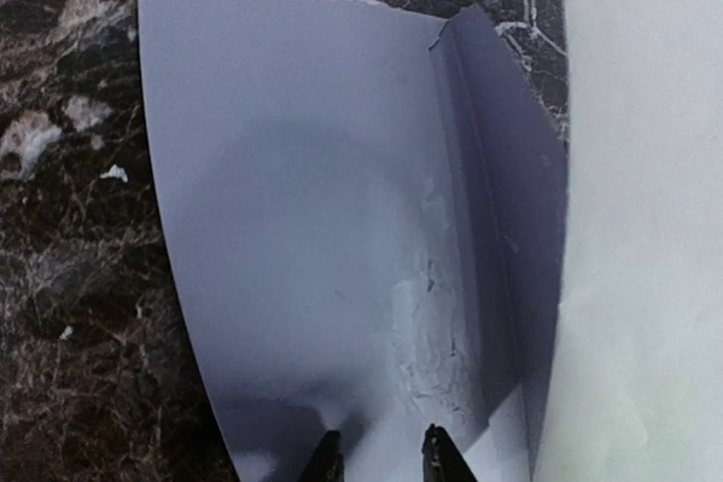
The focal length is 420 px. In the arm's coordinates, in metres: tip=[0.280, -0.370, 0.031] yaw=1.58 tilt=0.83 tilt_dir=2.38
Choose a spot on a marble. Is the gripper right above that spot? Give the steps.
Marble: at (109, 430)
Going straight down, the gripper lands at: (352, 430)
Offset right in the picture ~ -0.063 m
Offset up in the picture ~ 0.008 m
Picture right, in the arm's axes = (cos(yaw), sin(yaw)) = (cos(1.58), sin(1.58)) = (-0.009, 1.000)
Picture up, in the arm's axes = (-sin(yaw), cos(yaw)) = (-1.000, -0.009)
Move = offset right * picture right + offset up * picture up = -0.063 * (-0.009, 1.000) + 0.008 * (-1.000, -0.009) = (-0.007, -0.063) m
New position = tip + move = (0.280, -0.370) + (-0.007, -0.063) = (0.273, -0.433) m
Length of the move = sqrt((-0.007)**2 + (-0.063)**2) = 0.063 m
Lined up (within 0.02 m)? 0.063 >= 0.02, so no
